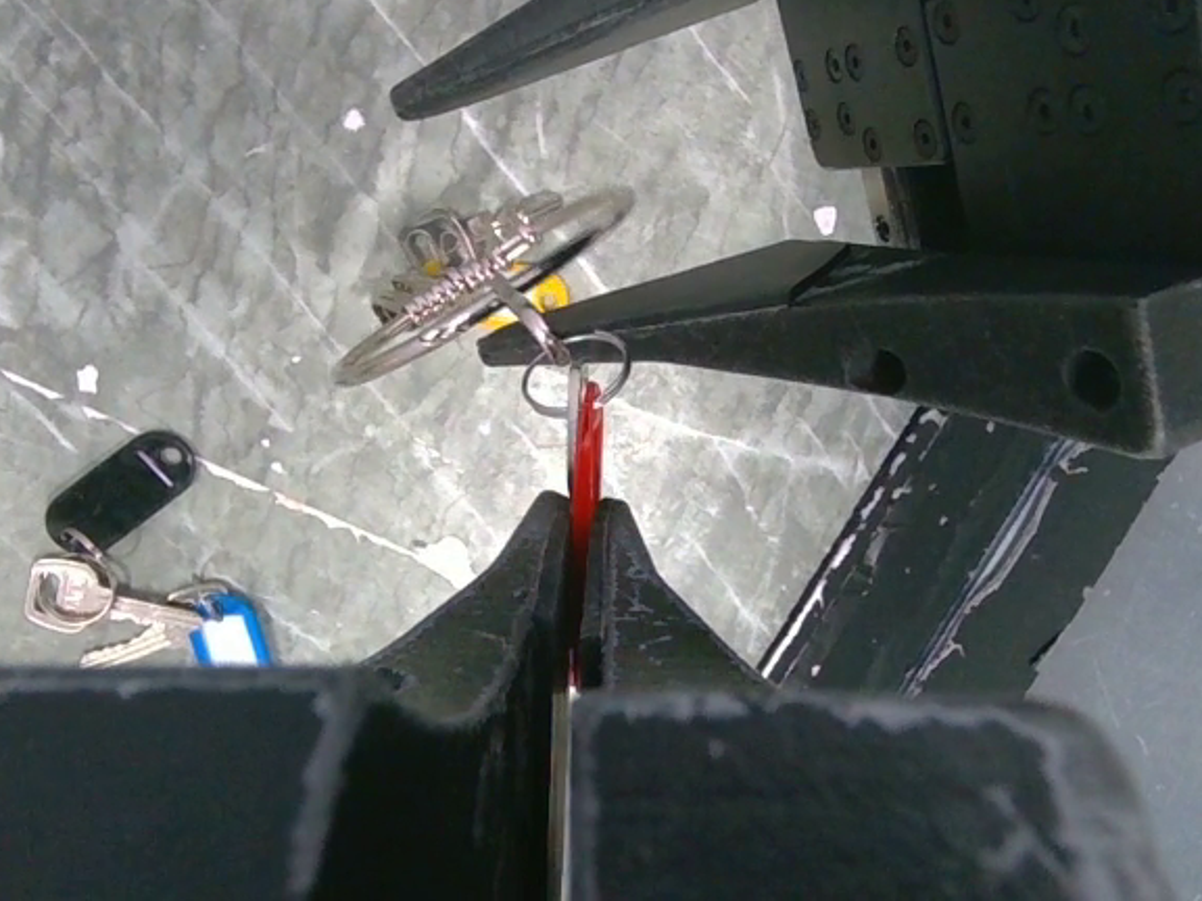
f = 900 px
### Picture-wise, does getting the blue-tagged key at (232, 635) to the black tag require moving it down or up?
up

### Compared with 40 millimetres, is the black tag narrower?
yes

